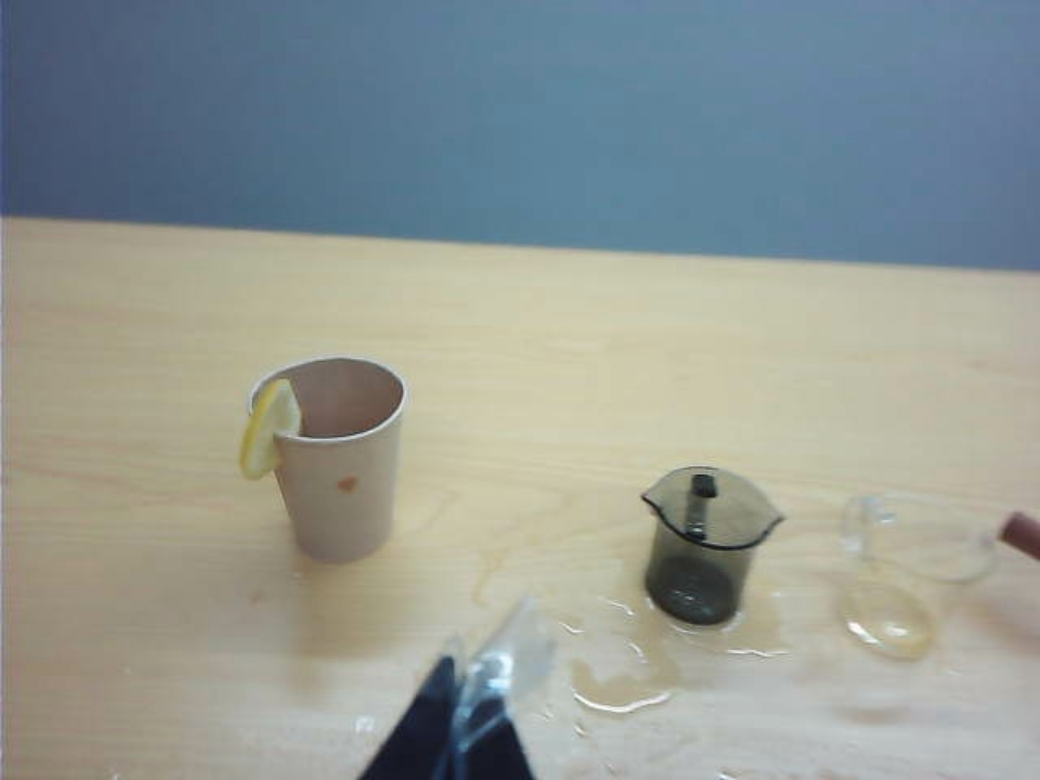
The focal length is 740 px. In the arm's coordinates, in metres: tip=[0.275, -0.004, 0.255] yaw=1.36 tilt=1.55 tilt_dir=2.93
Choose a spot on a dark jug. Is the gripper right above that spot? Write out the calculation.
Dark jug: at (707, 545)
Where the gripper would land: below the picture
Offset right in the picture: about 0.091 m
Offset up in the picture: about 0.201 m
Picture right, in the arm's axes = (cos(yaw), sin(yaw)) = (cos(1.36), sin(1.36)) = (0.209, 0.978)
Picture up, in the arm's axes = (-sin(yaw), cos(yaw)) = (-0.978, 0.209)
Move = offset right * picture right + offset up * picture up = 0.091 * (0.209, 0.978) + 0.201 * (-0.978, 0.209) = (-0.178, 0.131) m
Goal = tip + move = (0.275, -0.004) + (-0.178, 0.131) = (0.097, 0.127) m
Length of the move = sqrt((-0.178)^2 + 0.131^2) = 0.221 m
Lined up (within 0.02 m)? 0.221 >= 0.02, so no
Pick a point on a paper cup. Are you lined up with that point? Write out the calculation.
Paper cup: at (345, 472)
Where the gripper would land: below the picture
Offset right in the picture: about -0.082 m
Offset up in the picture: about 0.227 m
Picture right, in the arm's axes = (cos(yaw), sin(yaw)) = (cos(1.36), sin(1.36)) = (0.209, 0.978)
Picture up, in the arm's axes = (-sin(yaw), cos(yaw)) = (-0.978, 0.209)
Move = offset right * picture right + offset up * picture up = -0.082 * (0.209, 0.978) + 0.227 * (-0.978, 0.209) = (-0.239, -0.033) m
Goal = tip + move = (0.275, -0.004) + (-0.239, -0.033) = (0.036, -0.037) m
Length of the move = sqrt((-0.239)^2 + (-0.033)^2) = 0.241 m
Lined up (within 0.02 m)? 0.241 >= 0.02, so no
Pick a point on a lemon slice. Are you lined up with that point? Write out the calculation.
Lemon slice: at (268, 426)
Where the gripper would land: below the picture
Offset right in the picture: about -0.110 m
Offset up in the picture: about 0.214 m
Picture right, in the arm's axes = (cos(yaw), sin(yaw)) = (cos(1.36), sin(1.36)) = (0.209, 0.978)
Picture up, in the arm's axes = (-sin(yaw), cos(yaw)) = (-0.978, 0.209)
Move = offset right * picture right + offset up * picture up = -0.110 * (0.209, 0.978) + 0.214 * (-0.978, 0.209) = (-0.232, -0.063) m
Goal = tip + move = (0.275, -0.004) + (-0.232, -0.063) = (0.043, -0.067) m
Length of the move = sqrt((-0.232)^2 + (-0.063)^2) = 0.240 m
Lined up (within 0.02 m)? 0.240 >= 0.02, so no
